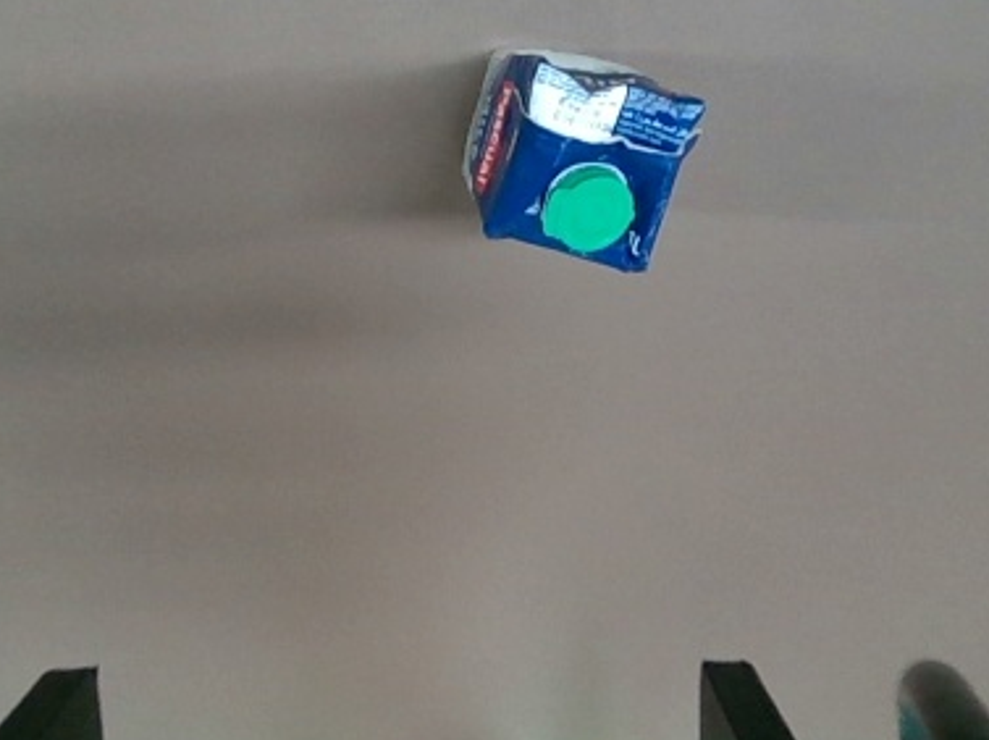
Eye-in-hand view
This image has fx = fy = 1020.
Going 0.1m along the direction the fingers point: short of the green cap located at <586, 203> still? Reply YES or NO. YES
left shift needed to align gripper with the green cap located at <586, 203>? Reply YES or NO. NO
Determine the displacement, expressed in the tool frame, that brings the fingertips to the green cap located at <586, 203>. right by 0.056m, up by 0.074m, forward by 0.217m
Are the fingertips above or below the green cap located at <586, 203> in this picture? below
